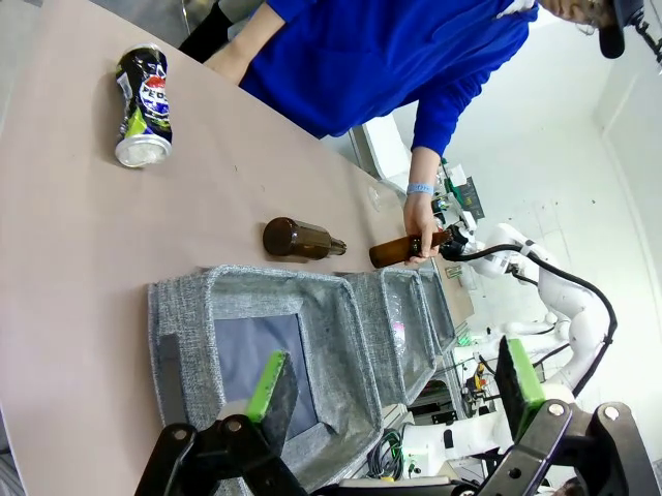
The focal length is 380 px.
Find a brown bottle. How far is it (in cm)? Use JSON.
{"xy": [286, 237], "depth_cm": 49.1}
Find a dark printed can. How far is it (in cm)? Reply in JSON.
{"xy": [146, 133], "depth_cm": 30.1}
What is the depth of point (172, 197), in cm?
38.0
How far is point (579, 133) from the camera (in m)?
2.989
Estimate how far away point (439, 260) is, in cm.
223.0
